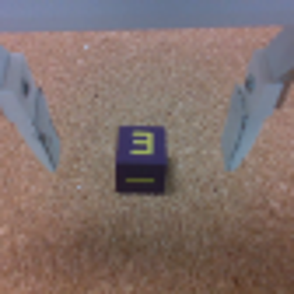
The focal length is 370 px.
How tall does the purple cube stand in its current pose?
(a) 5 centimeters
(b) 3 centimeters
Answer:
(b) 3 centimeters
